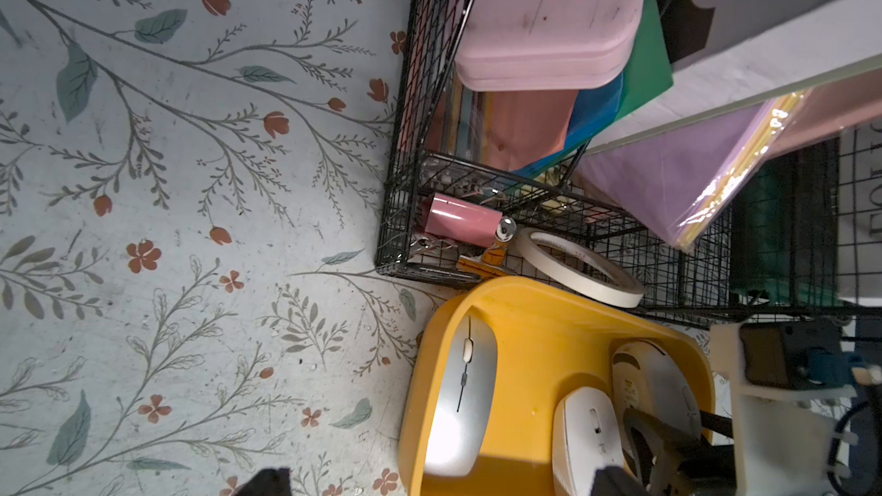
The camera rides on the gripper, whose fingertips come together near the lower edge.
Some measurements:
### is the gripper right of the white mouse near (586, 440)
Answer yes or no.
No

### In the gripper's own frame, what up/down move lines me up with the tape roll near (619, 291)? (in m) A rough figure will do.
In the end effector's frame, the vertical correction needed to align with the tape roll near (619, 291) is 0.02m down.

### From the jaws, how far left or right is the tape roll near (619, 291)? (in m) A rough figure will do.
Measured left/right from the fingertips, the tape roll near (619, 291) sits 0.11m right.

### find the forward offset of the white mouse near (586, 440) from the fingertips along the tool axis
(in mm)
Looking down the gripper's axis, the fingertips are behind the white mouse near (586, 440) by 139mm.

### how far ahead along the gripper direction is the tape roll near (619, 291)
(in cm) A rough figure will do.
Projected onto the approach axis, the distance from the fingertips to the tape roll near (619, 291) comes to 14cm.

